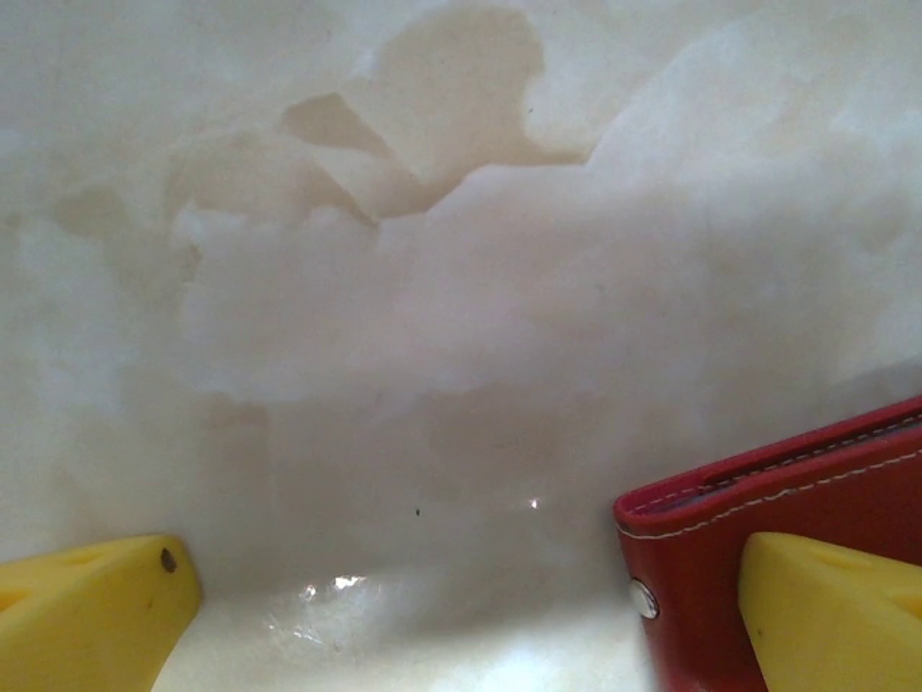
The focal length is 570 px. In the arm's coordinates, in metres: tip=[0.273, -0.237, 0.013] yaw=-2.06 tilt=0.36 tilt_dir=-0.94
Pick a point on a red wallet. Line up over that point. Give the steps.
Red wallet: pixel (840, 483)
Going straight down, the gripper lands at: (453, 548)
Error right in the image ≈ 0.061 m
Error up in the image ≈ 0.013 m
Image right, in the arm's axes = (cos(yaw), sin(yaw)) = (cos(-2.06), sin(-2.06)) = (-0.470, -0.883)
Image up, in the arm's axes = (-sin(yaw), cos(yaw)) = (0.883, -0.470)
Move = error right × image right + error up × image up = 0.061 × (-0.470, -0.883) + 0.013 × (0.883, -0.470) = (-0.017, -0.060) m
Goal = tip + move = (0.273, -0.237) + (-0.017, -0.060) = (0.256, -0.297) m
Length of the move = √((-0.017)² + (-0.060)²) = 0.062 m
Already lined up (within 0.02 m)? 0.062 ≥ 0.02, so no
